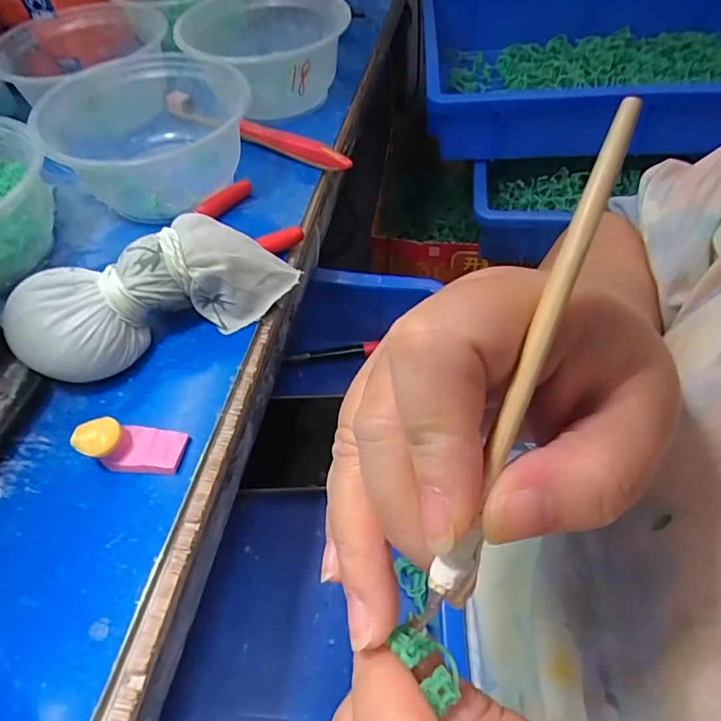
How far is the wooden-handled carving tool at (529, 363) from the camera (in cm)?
10.4
